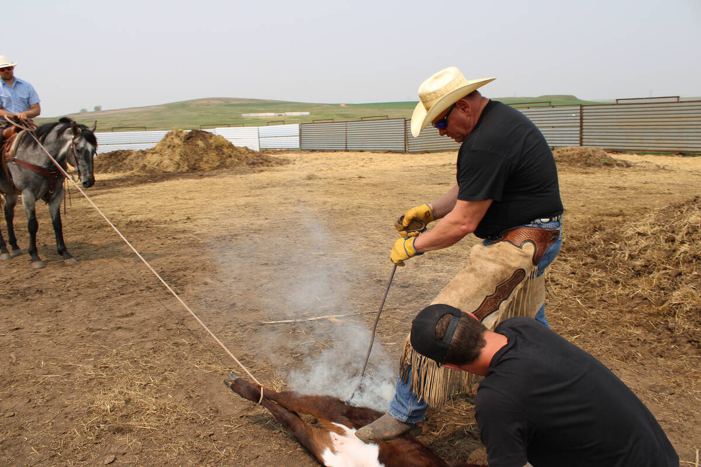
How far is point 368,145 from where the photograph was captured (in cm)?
2475

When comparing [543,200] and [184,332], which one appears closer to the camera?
[543,200]

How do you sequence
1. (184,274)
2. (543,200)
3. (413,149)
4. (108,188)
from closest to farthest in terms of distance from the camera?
(543,200) → (184,274) → (108,188) → (413,149)

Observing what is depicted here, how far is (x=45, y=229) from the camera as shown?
892cm

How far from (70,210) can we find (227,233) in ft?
17.3

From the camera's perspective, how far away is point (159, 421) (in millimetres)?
3088

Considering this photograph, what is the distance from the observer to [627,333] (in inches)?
163

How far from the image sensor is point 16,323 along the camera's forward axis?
462 cm

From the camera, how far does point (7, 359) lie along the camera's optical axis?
393 cm

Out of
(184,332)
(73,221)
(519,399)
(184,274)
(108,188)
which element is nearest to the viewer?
(519,399)

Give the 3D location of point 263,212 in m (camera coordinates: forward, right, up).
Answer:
(9.71, -1.80, 0.44)

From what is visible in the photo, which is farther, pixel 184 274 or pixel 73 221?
pixel 73 221

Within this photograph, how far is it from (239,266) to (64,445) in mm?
3359

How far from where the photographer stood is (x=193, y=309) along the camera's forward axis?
4.83 meters

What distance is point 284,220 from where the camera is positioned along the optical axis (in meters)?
8.80

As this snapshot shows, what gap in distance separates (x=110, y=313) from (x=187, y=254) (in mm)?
2025

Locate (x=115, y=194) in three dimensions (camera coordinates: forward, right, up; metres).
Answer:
(13.03, -6.50, 1.07)

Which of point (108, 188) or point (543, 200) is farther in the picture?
point (108, 188)

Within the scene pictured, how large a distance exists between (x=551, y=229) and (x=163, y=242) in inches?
252

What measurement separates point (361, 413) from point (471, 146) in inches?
69.6

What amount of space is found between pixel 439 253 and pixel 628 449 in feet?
15.6

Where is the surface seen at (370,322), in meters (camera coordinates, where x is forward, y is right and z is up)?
(4.40, 0.19, -0.83)

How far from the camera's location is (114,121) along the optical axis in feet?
213
